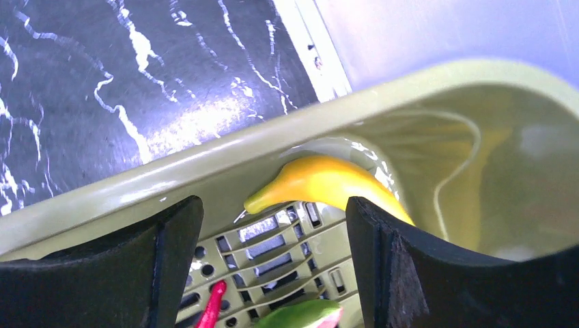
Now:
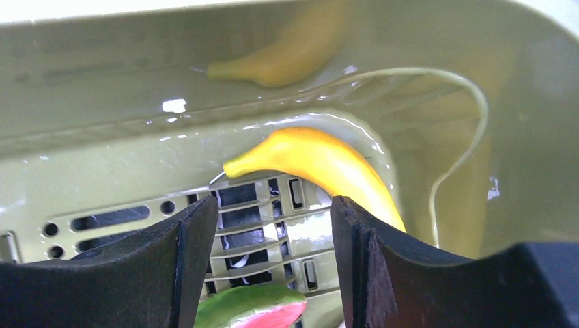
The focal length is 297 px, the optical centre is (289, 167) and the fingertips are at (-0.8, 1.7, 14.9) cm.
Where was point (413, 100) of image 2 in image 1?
[411, 126]
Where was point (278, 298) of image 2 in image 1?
[319, 312]
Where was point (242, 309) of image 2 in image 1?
out of view
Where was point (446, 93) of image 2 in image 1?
[443, 124]
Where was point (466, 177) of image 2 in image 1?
[466, 181]
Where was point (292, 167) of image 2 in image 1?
[305, 194]
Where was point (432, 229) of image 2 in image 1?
[440, 226]
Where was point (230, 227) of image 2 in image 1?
[258, 257]
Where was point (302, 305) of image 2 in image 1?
[338, 313]
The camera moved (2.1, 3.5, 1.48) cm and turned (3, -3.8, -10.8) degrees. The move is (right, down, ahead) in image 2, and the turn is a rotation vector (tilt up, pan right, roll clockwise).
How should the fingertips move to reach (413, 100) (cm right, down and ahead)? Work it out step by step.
In image 1: (411, 126)
Lens distortion: small
With the camera's turn undone = (411, 126) rotated by (-3, 3.8, 10.8) degrees = (438, 167)
Parallax in y = 167 − 100 = 67 px
Pixels from centre = 167 − 167 = 0 px
Depth = (focal length × move down − pixels from centre × move ahead) ÷ parallax = (297 × 3.5 − 0 × 1.48) ÷ 67 = (1039.5 − 0) ÷ 67 = 1039.5 ÷ 67 = 15.5 cm
Right of the camera = (x − centre x) × depth ÷ focal length = (413 − 289) × 15.5 ÷ 297 = 6.5 cm
Down from the camera = (y − centre y) × depth ÷ focal length = (100 − 167) × 15.5 ÷ 297 = -3.5 cm
Offset = (right, down, depth) − fingertips = (6.5, -3.5, 15.5) − (-0.8, 1.7, 14.9) = (7.3, -5.2, 0.6) cm
Between the fingers? no
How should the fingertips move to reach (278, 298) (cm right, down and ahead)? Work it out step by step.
In image 1: (319, 312)
Lens distortion: small
With the camera's turn undone = (319, 312) rotated by (-3, 3.8, 10.8) degrees = (310, 338)
Parallax in y = 338 − 298 = 40 px
Pixels from centre = 338 − 167 = 171 px
Depth = (focal length × move down − pixels from centre × move ahead) ÷ parallax = (297 × 3.5 − 171 × 1.48) ÷ 40 = (1039.5 − 253.08) ÷ 40 = 786.42 ÷ 40 = 19.7 cm
Right of the camera = (x − centre x) × depth ÷ focal length = (278 − 289) × 19.7 ÷ 297 = -0.7 cm
Down from the camera = (y − centre y) × depth ÷ focal length = (298 − 167) × 19.7 ÷ 297 = 8.7 cm
Offset = (right, down, depth) − fingertips = (-0.7, 8.7, 19.7) − (-0.8, 1.7, 14.9) = (0.1, 7.0, 4.8) cm
Between the fingers? no
